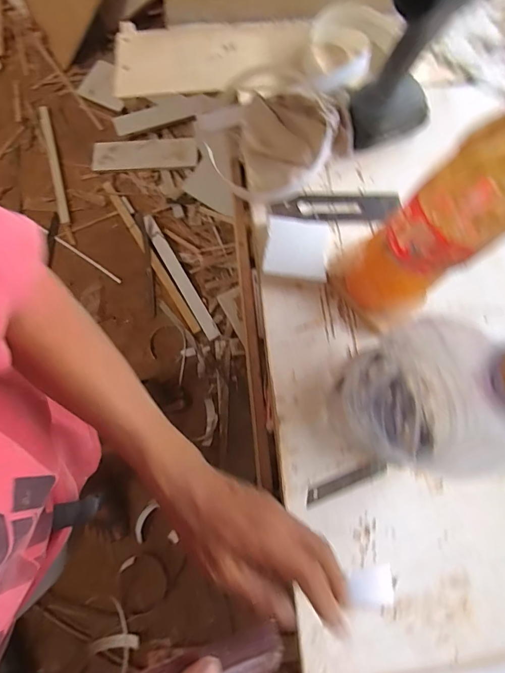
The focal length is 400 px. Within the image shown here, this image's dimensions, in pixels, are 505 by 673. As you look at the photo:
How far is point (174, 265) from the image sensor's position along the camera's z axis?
1.298 meters

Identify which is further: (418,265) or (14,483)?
(418,265)

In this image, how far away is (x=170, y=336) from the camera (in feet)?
4.187

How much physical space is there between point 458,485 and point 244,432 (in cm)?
74.4

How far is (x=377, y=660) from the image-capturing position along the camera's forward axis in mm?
418

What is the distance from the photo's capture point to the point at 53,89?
4.747 feet

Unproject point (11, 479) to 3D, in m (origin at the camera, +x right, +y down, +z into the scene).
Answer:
(-0.155, 0.089, 0.256)

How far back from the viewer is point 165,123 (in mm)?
1402

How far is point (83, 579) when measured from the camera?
1.094 m

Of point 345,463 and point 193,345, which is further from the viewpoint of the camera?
point 193,345

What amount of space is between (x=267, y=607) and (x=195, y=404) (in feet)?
3.110

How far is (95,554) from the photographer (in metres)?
1.109

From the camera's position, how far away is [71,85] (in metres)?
1.483

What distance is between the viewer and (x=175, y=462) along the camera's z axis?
314mm

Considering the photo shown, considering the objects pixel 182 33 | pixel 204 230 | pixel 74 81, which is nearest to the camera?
pixel 182 33

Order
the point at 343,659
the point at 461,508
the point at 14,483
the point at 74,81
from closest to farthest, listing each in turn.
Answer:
the point at 14,483
the point at 343,659
the point at 461,508
the point at 74,81

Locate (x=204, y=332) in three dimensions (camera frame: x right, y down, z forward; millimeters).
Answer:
(-157, -22, 1265)

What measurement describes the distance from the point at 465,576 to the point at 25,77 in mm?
1978

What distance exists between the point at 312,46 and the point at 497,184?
1.628 feet

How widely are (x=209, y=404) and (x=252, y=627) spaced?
2.948ft

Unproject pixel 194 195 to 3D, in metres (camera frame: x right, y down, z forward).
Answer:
(-0.213, -0.520, 1.399)

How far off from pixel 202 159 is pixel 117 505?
1.119 m

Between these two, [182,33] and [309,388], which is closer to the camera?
[309,388]
